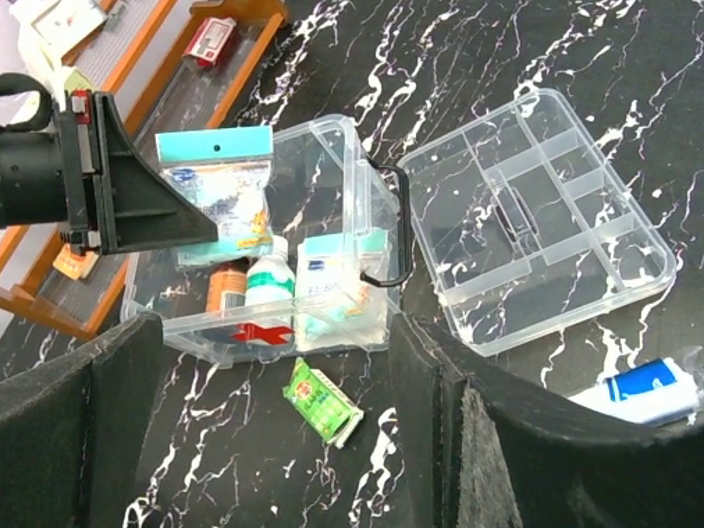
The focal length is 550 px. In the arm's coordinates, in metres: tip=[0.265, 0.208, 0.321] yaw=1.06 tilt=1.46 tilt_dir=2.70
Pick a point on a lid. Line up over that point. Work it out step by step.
Lid: at (536, 240)
Spot straight below the gripper: (509, 484)
Error right in the picture ~ 0.059 m
Error up in the picture ~ 0.177 m
Picture right, in the arm's axes = (cos(yaw), sin(yaw)) = (cos(1.06), sin(1.06)) = (0.489, 0.872)
Picture up, in the arm's axes = (-sin(yaw), cos(yaw)) = (-0.872, 0.489)
Move = error right * picture right + error up * picture up = 0.059 * (0.489, 0.872) + 0.177 * (-0.872, 0.489) = (-0.125, 0.138) m
New position = tip + move = (0.265, 0.208) + (-0.125, 0.138) = (0.140, 0.346) m
Length of the move = sqrt((-0.125)**2 + 0.138**2) = 0.186 m
Lined up before moving (within 0.02 m)? 0.186 >= 0.02, so no
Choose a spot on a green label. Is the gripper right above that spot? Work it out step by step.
Green label: at (265, 279)
Spot straight below the gripper: (509, 484)
Error right in the picture ~ -0.170 m
Error up in the picture ~ 0.185 m
Picture right, in the arm's axes = (cos(yaw), sin(yaw)) = (cos(1.06), sin(1.06)) = (0.489, 0.872)
Picture up, in the arm's axes = (-sin(yaw), cos(yaw)) = (-0.872, 0.489)
Move = error right * picture right + error up * picture up = -0.170 * (0.489, 0.872) + 0.185 * (-0.872, 0.489) = (-0.244, -0.058) m
New position = tip + move = (0.265, 0.208) + (-0.244, -0.058) = (0.021, 0.150) m
Length of the move = sqrt((-0.244)**2 + (-0.058)**2) = 0.251 m
Lined up (within 0.02 m)? 0.251 >= 0.02, so no
